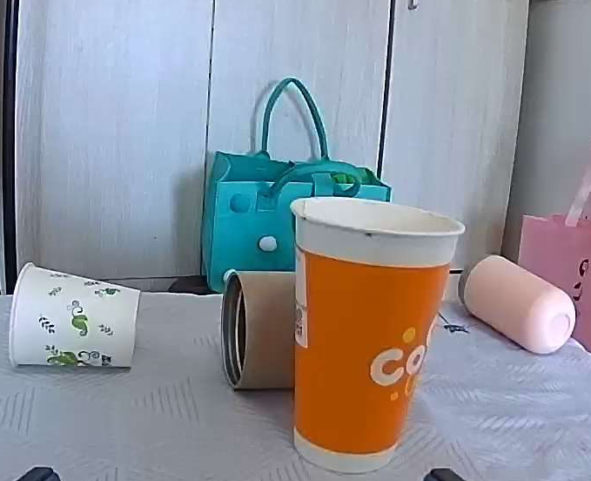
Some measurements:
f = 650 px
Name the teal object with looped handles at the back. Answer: A handbag
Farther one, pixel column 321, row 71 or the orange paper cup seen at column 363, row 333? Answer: In this photo, of pixel column 321, row 71 and the orange paper cup seen at column 363, row 333, the more distant one is pixel column 321, row 71.
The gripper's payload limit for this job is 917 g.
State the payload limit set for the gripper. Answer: 917 g
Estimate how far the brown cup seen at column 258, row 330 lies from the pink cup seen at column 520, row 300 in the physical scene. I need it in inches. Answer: The distance separating the pink cup seen at column 520, row 300 and the brown cup seen at column 258, row 330 is roughly 10.5 in.
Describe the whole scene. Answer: An orange and white paper cup stands upright on a pale, patterned cloth, with a brown cylindrical container lying behind it. A white cup with a green leafy print lies on its side to the left, and a pink rounded container lies to the right. A teal bag stands behind them in front of light-coloured panels, and part of a pink bag shows at the right edge.
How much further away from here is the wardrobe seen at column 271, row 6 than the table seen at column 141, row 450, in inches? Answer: With the table seen at column 141, row 450 set to zero depth, the wardrobe seen at column 271, row 6 sits at 31.7 in.
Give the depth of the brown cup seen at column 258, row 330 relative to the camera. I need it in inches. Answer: Relative to the camera, the brown cup seen at column 258, row 330 sits at a depth of 15.2 in.
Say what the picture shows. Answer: The picture shows several cups and containers on a cloth-covered surface, with a teal bag and light-coloured panels behind them.
